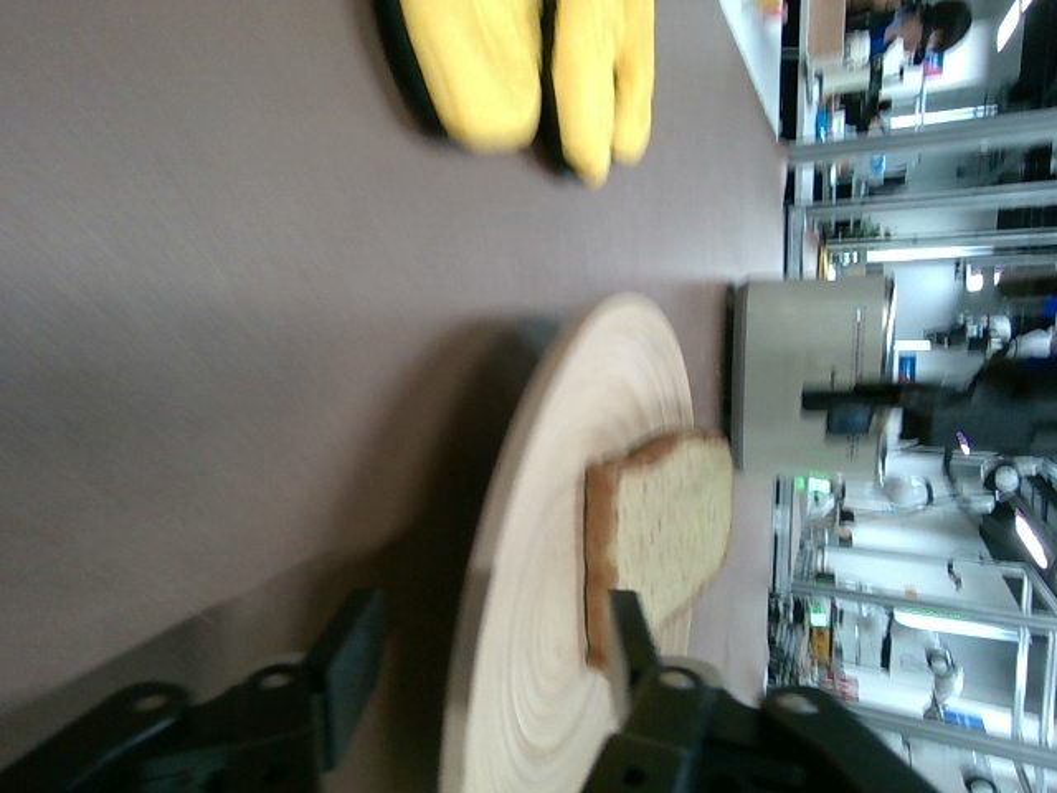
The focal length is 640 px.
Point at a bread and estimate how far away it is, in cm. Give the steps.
Location: (658, 503)
Opposite edges: (658, 436), (658, 631)
Size in pixels = 631 - 436 = 195 px
True size ≈ 11.5 cm
Depth = focal length · true size / size in pixels = 640 · 11.5 / 195 = 37.7 cm
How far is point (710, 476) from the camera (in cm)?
41.6
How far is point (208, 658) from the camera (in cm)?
14.9
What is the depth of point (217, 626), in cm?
15.1
